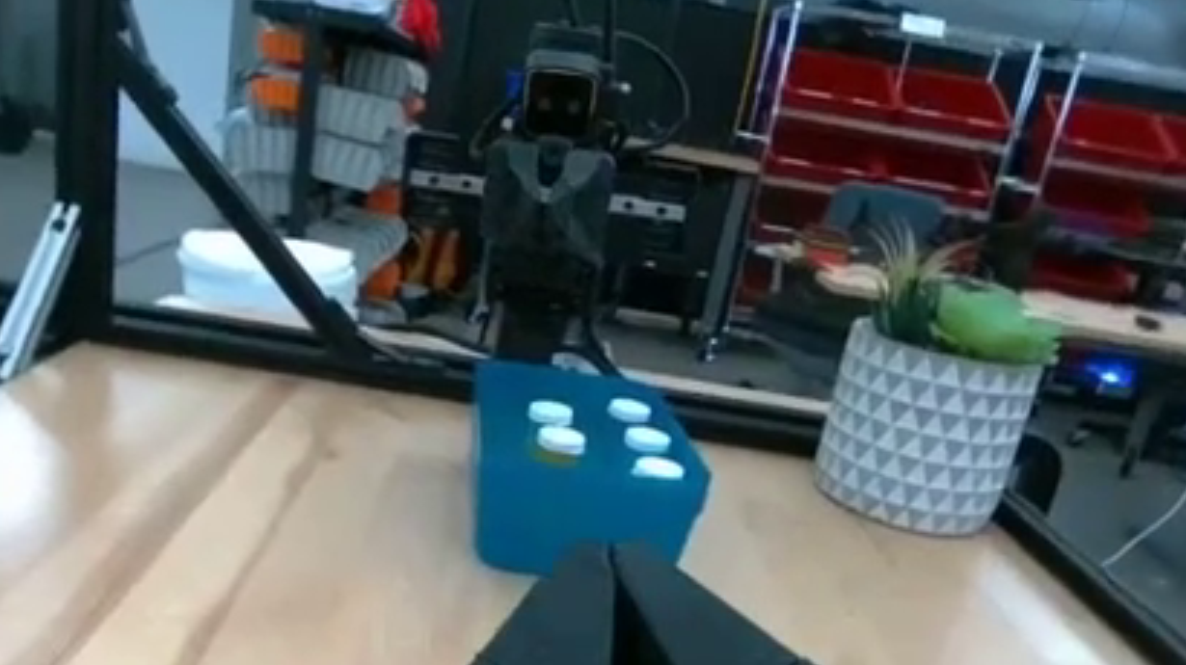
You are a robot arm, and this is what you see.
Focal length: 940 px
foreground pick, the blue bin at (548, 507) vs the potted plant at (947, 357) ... the blue bin
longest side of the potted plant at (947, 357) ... 17.7 cm
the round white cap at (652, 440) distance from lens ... 55.0 cm
